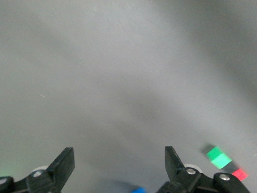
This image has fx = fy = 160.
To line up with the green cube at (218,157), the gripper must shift right.
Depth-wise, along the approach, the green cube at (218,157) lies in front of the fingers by 26.1 centimetres.
